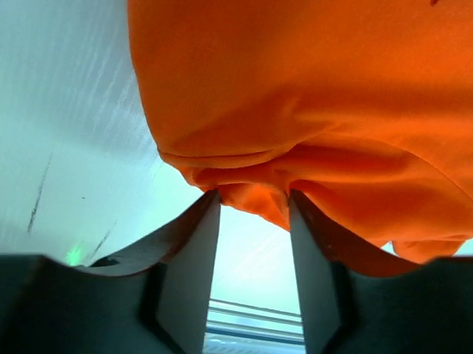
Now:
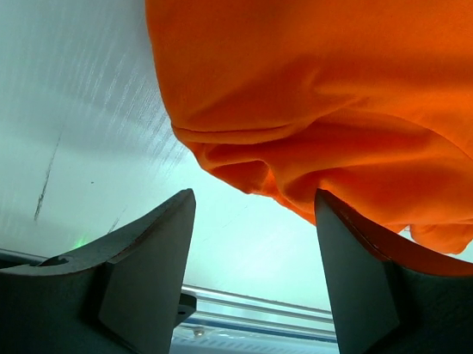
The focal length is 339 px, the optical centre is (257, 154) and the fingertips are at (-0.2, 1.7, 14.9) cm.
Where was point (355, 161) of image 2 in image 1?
[337, 182]
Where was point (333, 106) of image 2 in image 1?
[312, 132]
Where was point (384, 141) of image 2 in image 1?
[365, 163]
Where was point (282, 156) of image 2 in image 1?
[266, 178]
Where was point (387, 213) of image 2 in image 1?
[368, 229]
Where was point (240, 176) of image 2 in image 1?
[224, 196]
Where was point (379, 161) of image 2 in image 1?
[360, 182]
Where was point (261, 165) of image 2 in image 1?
[246, 186]
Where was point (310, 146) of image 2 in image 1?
[291, 169]
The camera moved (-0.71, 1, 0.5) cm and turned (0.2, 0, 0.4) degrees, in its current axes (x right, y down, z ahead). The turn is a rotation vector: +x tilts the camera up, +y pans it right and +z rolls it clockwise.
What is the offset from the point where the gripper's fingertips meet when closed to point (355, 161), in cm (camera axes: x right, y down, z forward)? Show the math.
In image 1: (337, 182)
Lens distortion: small
Corrected for the turn = (337, 182) rotated by (-0.2, 0, -0.4) degrees = (337, 183)
Parallax in y = 183 - 161 = 22 px
Pixels from centre = 183 - 154 = 29 px
Depth = (focal length * move down - pixels from centre * move ahead) / parallax = (339 * 1 - 29 * 0.5) / 22 = (339 - 14.5) / 22 = 324.5 / 22 = 14.8 cm
Right of the camera = (x - centre x) * depth / focal length = (355 - 257) * 14.8 / 339 = 4.3 cm
Down from the camera = (y - centre y) * depth / focal length = (161 - 154) * 14.8 / 339 = 0.3 cm
Offset = (right, down, depth) - fingertips = (4.3, 0.3, 14.8) - (-0.2, 1.7, 14.9) = (4.5, -1.4, -0.1) cm
Between the fingers? maybe
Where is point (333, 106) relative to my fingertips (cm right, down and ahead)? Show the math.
In image 1: (312, 132)
Lens distortion: small
Corrected for the turn = (312, 132) rotated by (-0.2, 0, -0.4) degrees = (312, 133)
Parallax in y = 133 - 106 = 27 px
Pixels from centre = 133 - 154 = -21 px
Depth = (focal length * move down - pixels from centre * move ahead) / parallax = (339 * 1 - (-21) * 0.5) / 27 = (339 - (-10.5)) / 27 = 349.5 / 27 = 12.9 cm
Right of the camera = (x - centre x) * depth / focal length = (333 - 257) * 12.9 / 339 = 2.9 cm
Down from the camera = (y - centre y) * depth / focal length = (106 - 154) * 12.9 / 339 = -1.8 cm
Offset = (right, down, depth) - fingertips = (2.9, -1.8, 12.9) - (-0.2, 1.7, 14.9) = (3.1, -3.5, -2.0) cm
Between the fingers? no
